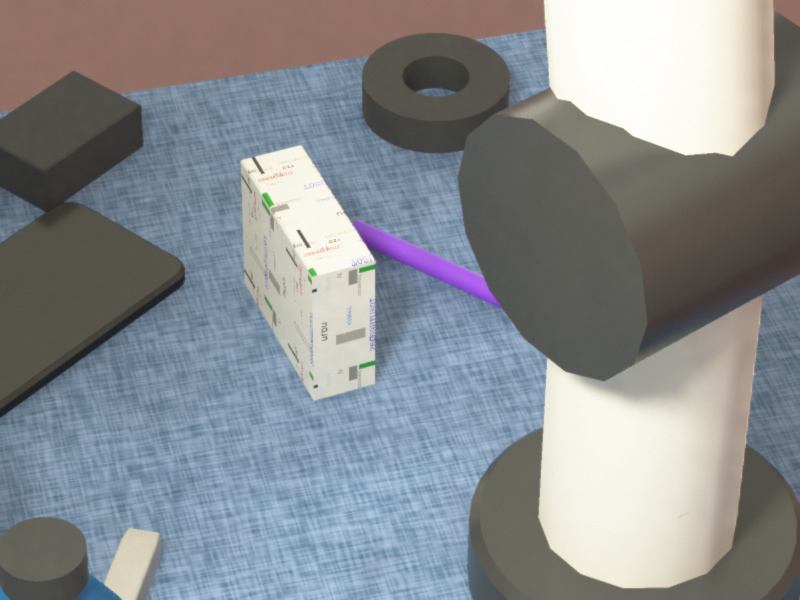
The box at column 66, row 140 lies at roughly 4.4 ft from the camera.
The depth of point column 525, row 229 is 3.4 ft.
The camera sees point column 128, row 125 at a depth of 4.5 ft.
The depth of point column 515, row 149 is 3.3 ft.
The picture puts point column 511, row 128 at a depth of 3.3 ft.
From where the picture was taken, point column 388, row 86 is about 4.6 ft away.
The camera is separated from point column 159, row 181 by 4.5 ft.
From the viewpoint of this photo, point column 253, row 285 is 4.3 ft away.
